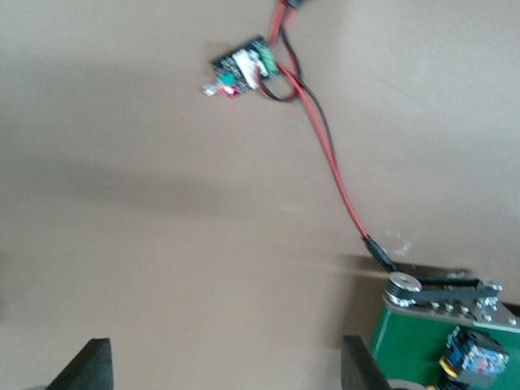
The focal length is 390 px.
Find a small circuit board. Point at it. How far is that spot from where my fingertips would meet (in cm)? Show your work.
Where the fingertips would meet: at (229, 345), depth ≈ 16.4 cm
Small circuit board: at (237, 68), depth ≈ 33.0 cm
Ahead = object depth - fingertip depth = 33.0 - 16.4 = 16.6 cm
Right of the fingertips ≈ -0.3 cm
Down from the fingertips ≈ -17.2 cm
Straight-line distance = sqrt(ahead^2 + right^2 + down^2) = sqrt(16.6^2 + (-0.3)^2 + (-17.2)^2) = 23.9 cm
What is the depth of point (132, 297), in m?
0.41
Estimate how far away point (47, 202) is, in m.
0.37
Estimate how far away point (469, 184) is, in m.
0.38
